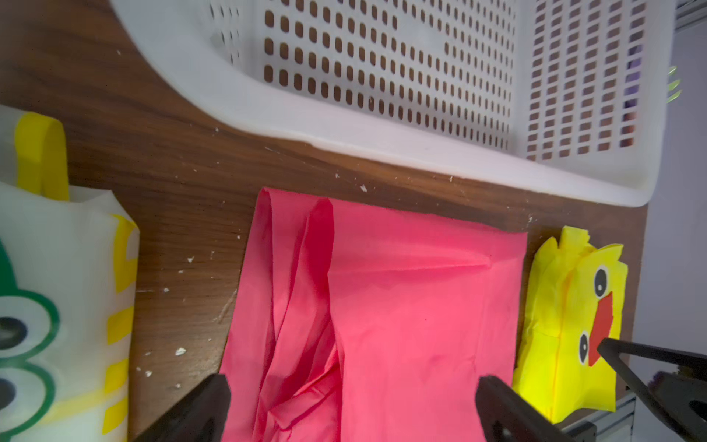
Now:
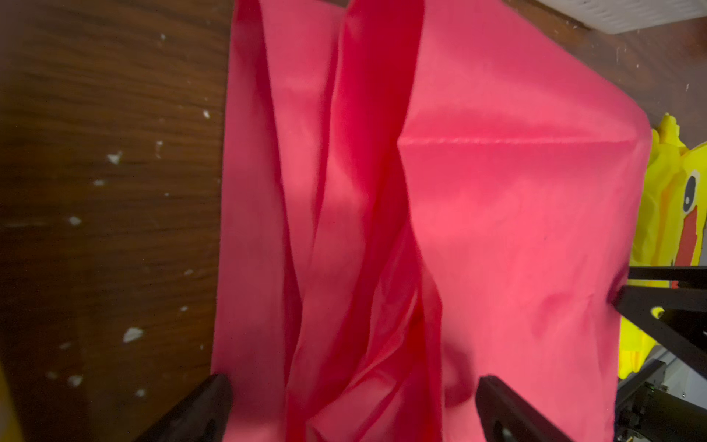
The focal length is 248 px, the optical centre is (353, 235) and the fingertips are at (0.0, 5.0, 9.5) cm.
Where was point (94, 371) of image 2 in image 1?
[157, 370]
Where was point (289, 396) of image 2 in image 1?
[261, 397]
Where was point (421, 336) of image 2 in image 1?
[339, 373]
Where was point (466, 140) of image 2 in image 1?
[368, 270]
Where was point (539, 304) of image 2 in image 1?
[425, 360]
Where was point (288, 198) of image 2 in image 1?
[276, 283]
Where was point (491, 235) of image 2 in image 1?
[386, 319]
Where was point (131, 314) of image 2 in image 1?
[182, 340]
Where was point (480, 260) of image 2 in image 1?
[382, 330]
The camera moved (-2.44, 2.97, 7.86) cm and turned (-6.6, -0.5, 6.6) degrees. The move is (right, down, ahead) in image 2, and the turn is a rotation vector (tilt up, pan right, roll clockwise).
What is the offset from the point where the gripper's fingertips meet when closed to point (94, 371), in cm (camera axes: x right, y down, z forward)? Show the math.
In image 1: (157, 370)
Lens distortion: small
Without the rotation = (157, 370) rotated by (6.6, 0.5, -6.6) degrees = (186, 354)
Disparity in x = 186 - 94 = 92 px
Pixels from centre = 186 - 353 = -167 px
Depth = (focal length * move right - pixels from centre * move ahead) / disparity = (248 * (-2.44) - (-167) * 7.86) / 92 = (-605.12 - (-1312.62)) / 92 = 707.5 / 92 = 7.7 cm
Right of the camera ~ -8.1 cm
Down from the camera ~ 3.9 cm
From the fingertips = (right, down, depth) - fingertips = (-8.1, 3.9, 7.7) - (0.0, 5.0, 9.5) = (-8.1, -1.1, -1.8) cm
If I closed now, would that point be between the fingertips? no
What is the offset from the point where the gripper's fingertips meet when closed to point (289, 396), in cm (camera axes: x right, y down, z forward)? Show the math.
In image 1: (261, 397)
Lens distortion: small, but non-square pixels can throw off triangulation
Depth ~ 9.9 cm
Right of the camera ~ -2.5 cm
Down from the camera ~ 6.0 cm
From the fingertips = (right, down, depth) - fingertips = (-2.5, 6.0, 9.9) - (0.0, 5.0, 9.5) = (-2.5, 1.0, 0.4) cm
If I closed now, would that point be between the fingertips? maybe
